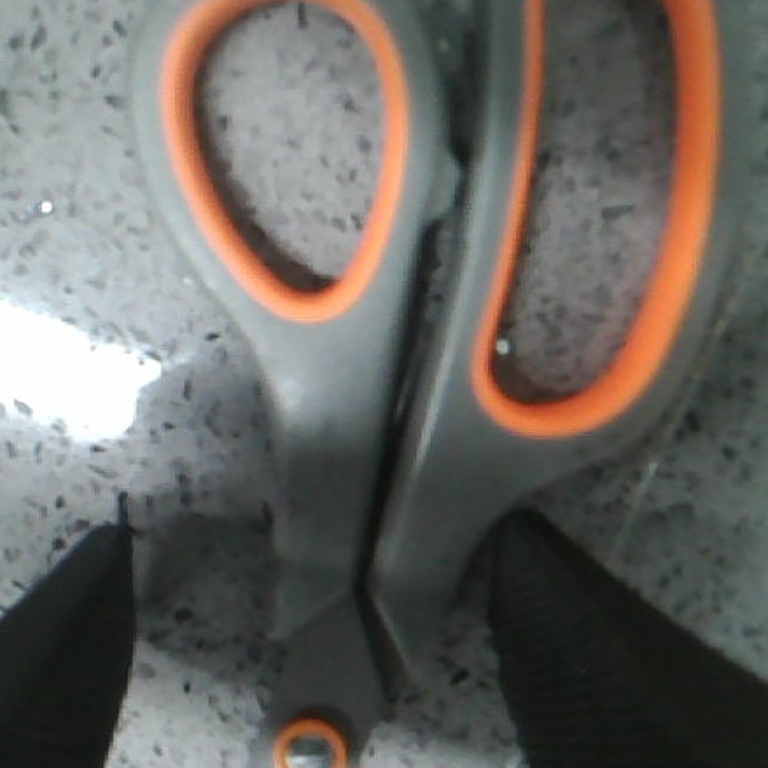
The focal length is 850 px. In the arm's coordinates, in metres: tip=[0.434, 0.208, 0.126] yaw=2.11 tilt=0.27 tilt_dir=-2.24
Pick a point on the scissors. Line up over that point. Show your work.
Scissors: pixel (404, 464)
Spot straight below the gripper: (325, 580)
Offset right in the picture ≈ 0.012 m
Offset up in the picture ≈ 0.016 m
Picture right, in the arm's axes = (cos(yaw), sin(yaw)) = (cos(2.11), sin(2.11)) = (-0.513, 0.858)
Picture up, in the arm's axes = (-sin(yaw), cos(yaw)) = (-0.858, -0.513)
Move = offset right * picture right + offset up * picture up = 0.012 * (-0.513, 0.858) + 0.016 * (-0.858, -0.513) = (-0.020, 0.002) m
Target = tip + move = (0.434, 0.208) + (-0.020, 0.002) = (0.414, 0.210) m
Distance to move = sqrt((-0.020)^2 + 0.002^2) = 0.02010 m
Lined up already (within 0.02 m)? 0.02010 >= 0.02, so no
